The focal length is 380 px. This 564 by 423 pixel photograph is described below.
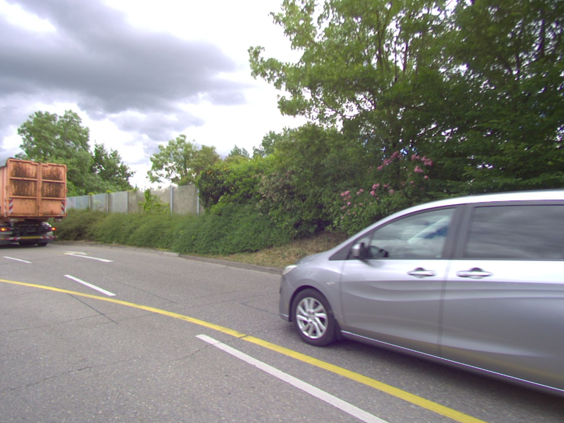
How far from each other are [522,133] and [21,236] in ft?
61.6

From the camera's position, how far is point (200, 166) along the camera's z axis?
15.9 meters

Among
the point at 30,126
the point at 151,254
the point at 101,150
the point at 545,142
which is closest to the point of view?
the point at 545,142

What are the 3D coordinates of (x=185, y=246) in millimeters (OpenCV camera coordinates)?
(-3280, 1145, 12813)

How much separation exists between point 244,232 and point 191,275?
2590mm

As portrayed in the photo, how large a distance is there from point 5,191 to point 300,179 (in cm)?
1350

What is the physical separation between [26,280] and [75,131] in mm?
43277

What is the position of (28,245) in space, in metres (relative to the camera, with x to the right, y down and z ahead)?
(-11.82, 1.55, 17.26)

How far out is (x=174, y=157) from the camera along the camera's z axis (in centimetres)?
1702

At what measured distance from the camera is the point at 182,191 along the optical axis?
53.1 ft

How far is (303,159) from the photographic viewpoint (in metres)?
10.3

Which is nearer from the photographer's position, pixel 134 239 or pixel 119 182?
pixel 134 239

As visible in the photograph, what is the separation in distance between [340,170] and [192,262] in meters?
5.45

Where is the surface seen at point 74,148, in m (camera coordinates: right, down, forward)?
(-25.11, -7.38, 45.03)

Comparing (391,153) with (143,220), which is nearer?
(391,153)

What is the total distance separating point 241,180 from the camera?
43.1 ft

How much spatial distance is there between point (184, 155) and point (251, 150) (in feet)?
89.2

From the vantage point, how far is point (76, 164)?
138 ft

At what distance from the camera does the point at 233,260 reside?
36.5 feet

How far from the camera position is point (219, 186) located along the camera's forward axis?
43.8 ft

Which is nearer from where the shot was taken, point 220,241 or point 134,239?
point 220,241

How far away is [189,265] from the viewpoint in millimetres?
11643

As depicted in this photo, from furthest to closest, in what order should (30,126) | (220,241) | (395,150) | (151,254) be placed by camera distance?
(30,126), (151,254), (220,241), (395,150)
